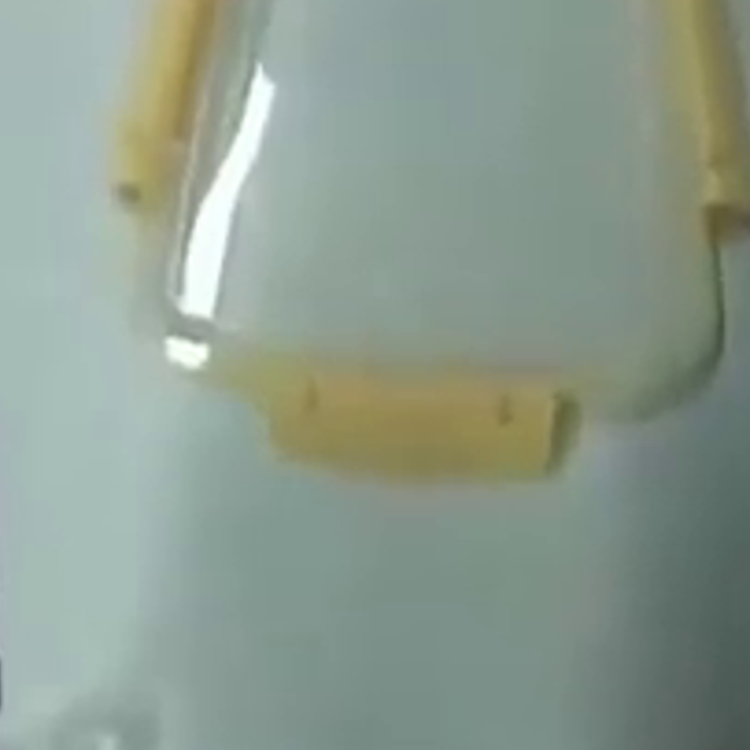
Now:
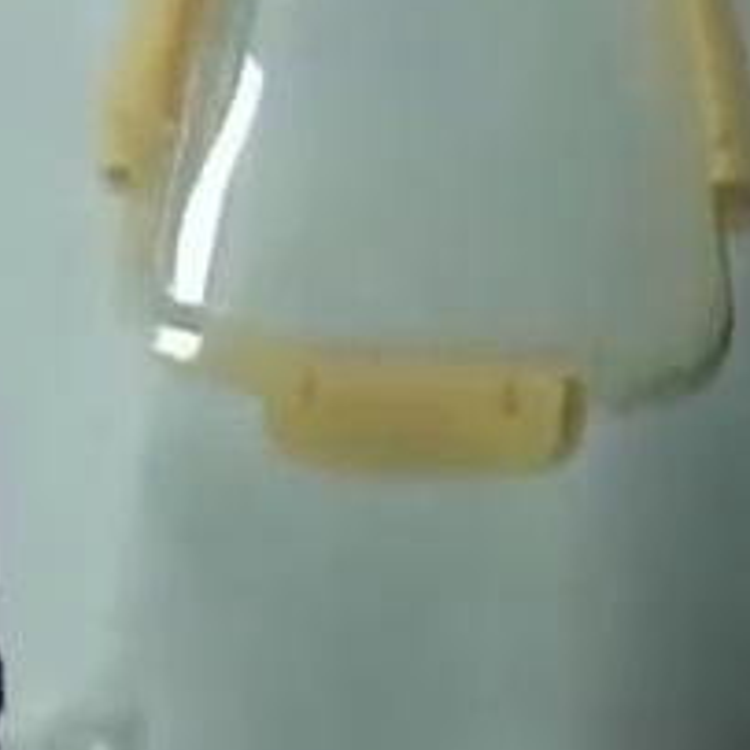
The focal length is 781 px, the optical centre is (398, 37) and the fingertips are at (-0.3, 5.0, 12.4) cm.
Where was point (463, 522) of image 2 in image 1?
[460, 527]
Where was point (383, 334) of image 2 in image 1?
[385, 347]
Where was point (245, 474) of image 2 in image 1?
[252, 480]
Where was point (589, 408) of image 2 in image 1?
[582, 419]
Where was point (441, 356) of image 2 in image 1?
[439, 369]
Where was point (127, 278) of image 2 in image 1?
[139, 292]
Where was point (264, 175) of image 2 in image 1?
[273, 192]
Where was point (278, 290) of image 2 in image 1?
[287, 303]
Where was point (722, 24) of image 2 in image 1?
[717, 44]
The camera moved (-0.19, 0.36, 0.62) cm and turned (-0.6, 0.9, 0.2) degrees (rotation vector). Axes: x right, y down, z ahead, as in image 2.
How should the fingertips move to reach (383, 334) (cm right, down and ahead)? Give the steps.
Same point in image 1: (385, 347)
Lens distortion: too large to triangulate
Estimated depth ≈ 16.4 cm
Right of the camera ≈ -0.3 cm
Down from the camera ≈ 6.6 cm
From the fingertips = (right, down, depth) − fingertips = (-0.3, 6.6, 16.4) − (-0.3, 5.0, 12.4) = (0.0, 1.6, 4.0) cm
Would closing now pinch that exact spot? no
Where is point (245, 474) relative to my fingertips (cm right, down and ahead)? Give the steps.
Same point in image 1: (252, 480)
Lens distortion: too large to triangulate
Estimated depth ≈ 14.7 cm
Right of the camera ≈ -3.3 cm
Down from the camera ≈ 9.4 cm
From the fingertips = (right, down, depth) − fingertips = (-3.3, 9.4, 14.7) − (-0.3, 5.0, 12.4) = (-3.0, 4.4, 2.3) cm
Would closing now pinch that exact spot? no
